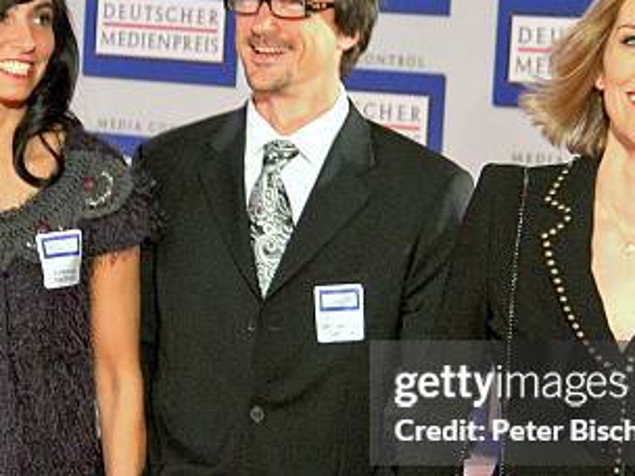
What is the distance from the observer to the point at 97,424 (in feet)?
12.3

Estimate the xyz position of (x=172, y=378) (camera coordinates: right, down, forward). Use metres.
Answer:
(-0.25, 0.24, 3.61)

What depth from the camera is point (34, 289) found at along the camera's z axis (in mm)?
3670

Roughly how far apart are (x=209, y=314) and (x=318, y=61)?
47 centimetres

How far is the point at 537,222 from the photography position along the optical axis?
3064mm

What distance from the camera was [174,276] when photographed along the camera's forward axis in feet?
11.9

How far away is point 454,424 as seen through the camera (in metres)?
3.12

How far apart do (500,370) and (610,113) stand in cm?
40

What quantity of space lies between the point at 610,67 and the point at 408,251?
25.9 inches

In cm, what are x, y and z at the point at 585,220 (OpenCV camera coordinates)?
(38, -3, 305)

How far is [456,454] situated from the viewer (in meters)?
3.12

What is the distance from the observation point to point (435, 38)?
5642mm

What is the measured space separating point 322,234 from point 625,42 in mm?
729

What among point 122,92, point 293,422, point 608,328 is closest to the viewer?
point 608,328

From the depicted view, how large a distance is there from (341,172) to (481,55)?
2.02 metres

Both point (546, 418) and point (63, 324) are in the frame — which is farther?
point (63, 324)

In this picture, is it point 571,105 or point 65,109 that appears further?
point 65,109

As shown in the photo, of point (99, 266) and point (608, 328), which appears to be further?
point (99, 266)

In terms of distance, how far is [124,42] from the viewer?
6.20m

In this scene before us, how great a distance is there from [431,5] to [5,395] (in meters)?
2.33

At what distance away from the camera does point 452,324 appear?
10.1 ft

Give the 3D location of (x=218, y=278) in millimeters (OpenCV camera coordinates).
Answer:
(-167, 69, 3574)

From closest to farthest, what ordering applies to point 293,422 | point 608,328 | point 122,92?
point 608,328, point 293,422, point 122,92
